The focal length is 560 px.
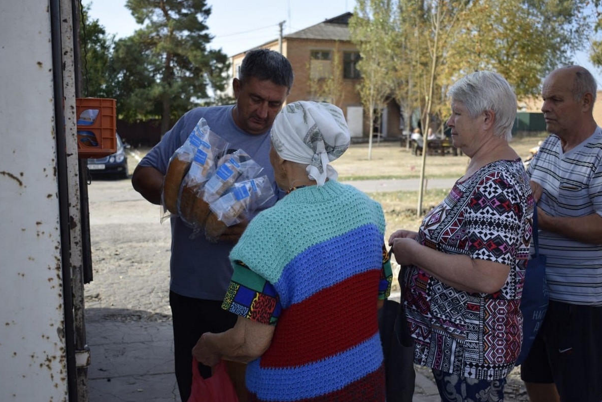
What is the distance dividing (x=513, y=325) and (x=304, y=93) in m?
37.9

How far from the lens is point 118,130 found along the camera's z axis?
121ft

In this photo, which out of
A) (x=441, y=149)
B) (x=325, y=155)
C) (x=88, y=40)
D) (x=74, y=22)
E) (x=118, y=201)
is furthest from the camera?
(x=441, y=149)

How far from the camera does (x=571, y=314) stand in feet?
9.62

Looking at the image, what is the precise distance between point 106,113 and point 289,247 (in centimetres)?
122

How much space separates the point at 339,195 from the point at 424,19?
1187 cm

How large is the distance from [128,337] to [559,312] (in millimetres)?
3788

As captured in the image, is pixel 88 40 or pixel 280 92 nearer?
pixel 280 92

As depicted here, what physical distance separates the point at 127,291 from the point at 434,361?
5002 millimetres

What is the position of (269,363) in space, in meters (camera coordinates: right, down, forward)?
(-0.11, 0.56, 1.93)

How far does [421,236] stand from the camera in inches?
96.3

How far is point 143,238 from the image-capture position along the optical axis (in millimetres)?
9536

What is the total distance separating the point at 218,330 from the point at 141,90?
3312 centimetres

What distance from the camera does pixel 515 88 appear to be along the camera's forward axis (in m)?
11.1

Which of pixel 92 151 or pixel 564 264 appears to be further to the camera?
pixel 564 264

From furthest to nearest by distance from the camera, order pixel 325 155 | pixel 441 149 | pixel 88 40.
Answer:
pixel 441 149 > pixel 88 40 > pixel 325 155

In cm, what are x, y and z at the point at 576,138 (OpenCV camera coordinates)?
(148, -34, 299)

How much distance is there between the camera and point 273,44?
4147 cm

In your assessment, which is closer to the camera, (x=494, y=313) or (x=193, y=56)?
(x=494, y=313)

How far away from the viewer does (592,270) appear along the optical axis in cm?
293

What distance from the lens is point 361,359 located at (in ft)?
6.59

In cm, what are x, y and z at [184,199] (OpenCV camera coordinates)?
(-54, -1, 258)

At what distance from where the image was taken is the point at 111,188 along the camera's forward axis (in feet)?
51.8
